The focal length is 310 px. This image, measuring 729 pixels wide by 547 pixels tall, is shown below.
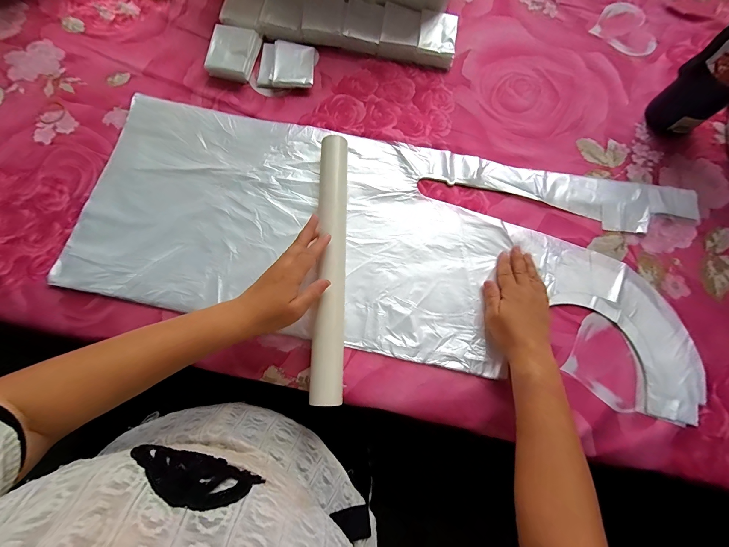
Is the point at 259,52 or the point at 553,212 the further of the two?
the point at 259,52

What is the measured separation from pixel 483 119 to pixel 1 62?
783mm

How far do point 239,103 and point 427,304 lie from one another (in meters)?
0.44

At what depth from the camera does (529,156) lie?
0.49 metres

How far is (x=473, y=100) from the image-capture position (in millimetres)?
517

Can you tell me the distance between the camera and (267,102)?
0.50m

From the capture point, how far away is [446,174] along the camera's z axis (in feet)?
1.55

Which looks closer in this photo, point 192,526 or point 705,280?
point 192,526

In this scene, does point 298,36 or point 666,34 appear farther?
point 666,34

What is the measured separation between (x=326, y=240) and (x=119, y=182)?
33.3 cm

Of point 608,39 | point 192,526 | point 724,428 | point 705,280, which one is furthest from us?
point 608,39

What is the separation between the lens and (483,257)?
17.44 inches

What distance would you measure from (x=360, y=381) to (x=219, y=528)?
0.21m

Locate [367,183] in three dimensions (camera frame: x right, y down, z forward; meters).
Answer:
(0.004, -0.136, 0.466)

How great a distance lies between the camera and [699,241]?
17.93 inches

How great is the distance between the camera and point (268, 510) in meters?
0.24

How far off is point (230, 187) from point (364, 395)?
1.167 ft

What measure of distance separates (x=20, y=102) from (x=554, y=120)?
843mm

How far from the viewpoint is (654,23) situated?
1.857 ft

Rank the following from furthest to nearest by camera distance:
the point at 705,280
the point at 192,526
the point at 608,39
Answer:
the point at 608,39, the point at 705,280, the point at 192,526

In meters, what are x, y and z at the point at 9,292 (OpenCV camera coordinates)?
(-0.466, 0.026, 0.408)

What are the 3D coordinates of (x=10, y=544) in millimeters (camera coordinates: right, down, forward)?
(-189, 145, 166)

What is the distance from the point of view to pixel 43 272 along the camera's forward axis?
1.366 feet
